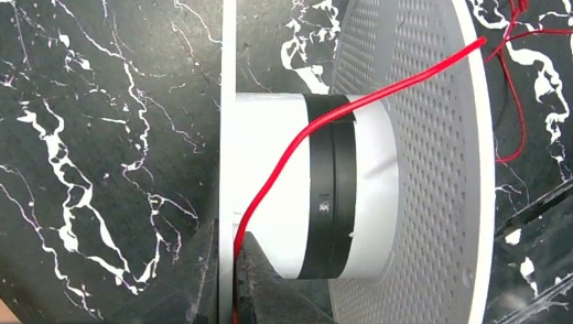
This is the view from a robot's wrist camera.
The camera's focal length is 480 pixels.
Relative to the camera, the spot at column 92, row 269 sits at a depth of 35.1 centimeters.
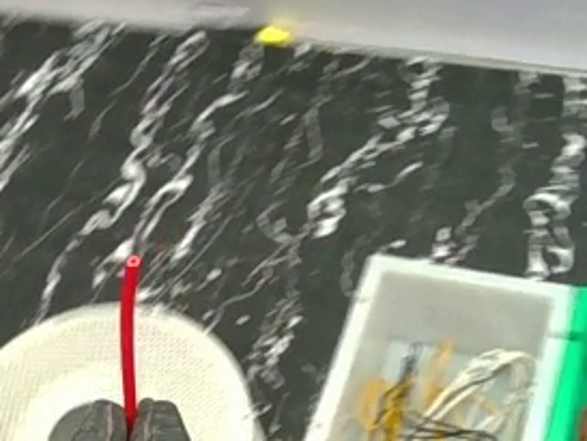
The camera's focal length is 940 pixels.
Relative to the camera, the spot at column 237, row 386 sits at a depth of 55.4 centimeters.
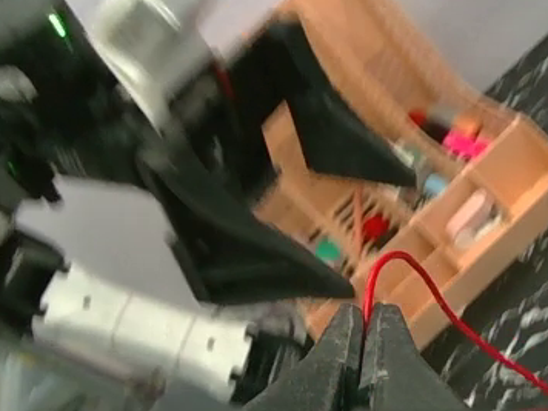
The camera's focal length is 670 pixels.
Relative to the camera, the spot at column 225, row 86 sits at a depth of 36.7 centimeters.
